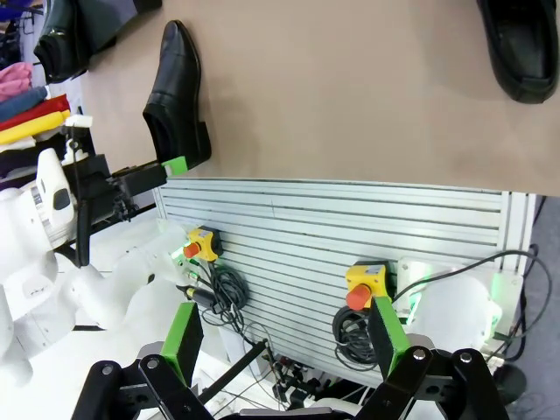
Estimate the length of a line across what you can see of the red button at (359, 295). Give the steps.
Real size ≈ 4.8 cm
Edge pixels: (349, 306), (368, 288)
Size in pixels = sqrt((368 - 349)^2 + (306 - 288)^2) = 26 px
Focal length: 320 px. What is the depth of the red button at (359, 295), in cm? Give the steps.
Distance = focal length * real size / size in pixels = 320 * 4.8 / 26 = 59.1 cm
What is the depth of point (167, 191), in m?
0.968
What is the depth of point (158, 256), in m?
0.884
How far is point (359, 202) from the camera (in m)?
0.583
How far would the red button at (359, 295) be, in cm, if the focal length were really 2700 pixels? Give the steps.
Distance = focal length * real size / size in pixels = 2700 * 4.8 / 26 = 498.5 cm
